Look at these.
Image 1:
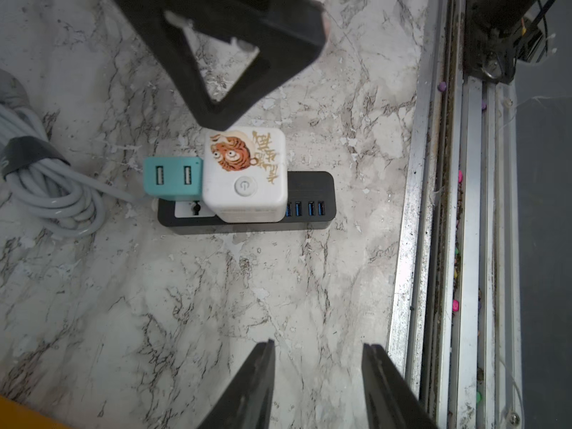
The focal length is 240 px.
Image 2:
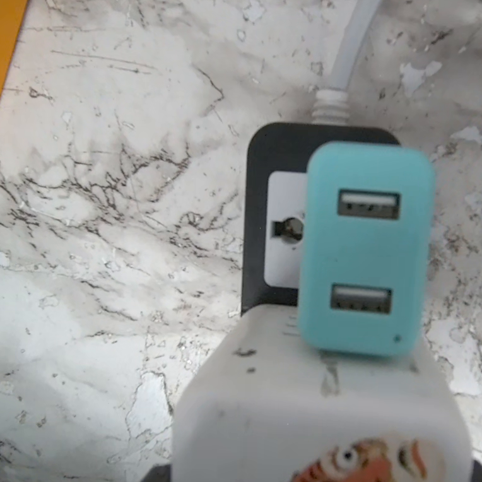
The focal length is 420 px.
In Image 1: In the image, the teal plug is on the left.
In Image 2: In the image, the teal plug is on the right.
